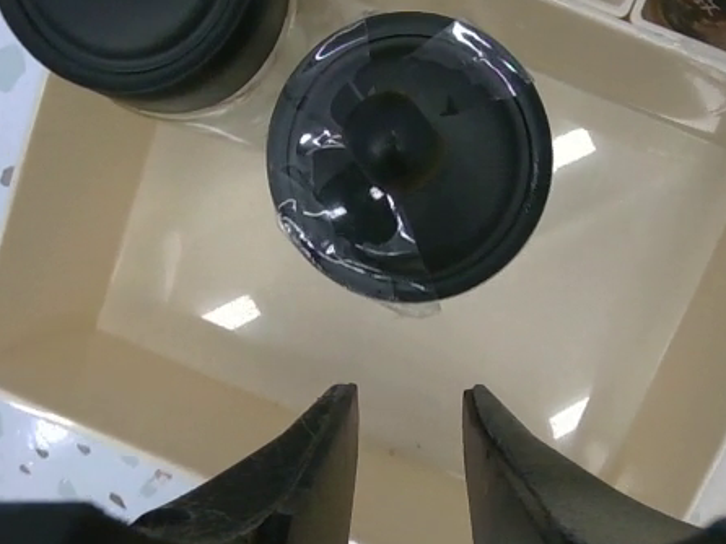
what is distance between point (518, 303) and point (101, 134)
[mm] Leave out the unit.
161
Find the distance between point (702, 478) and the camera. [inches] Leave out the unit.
6.9
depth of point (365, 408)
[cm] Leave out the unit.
25.7
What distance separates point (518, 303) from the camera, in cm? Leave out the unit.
24.5
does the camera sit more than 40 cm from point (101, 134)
No
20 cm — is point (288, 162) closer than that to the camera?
Yes
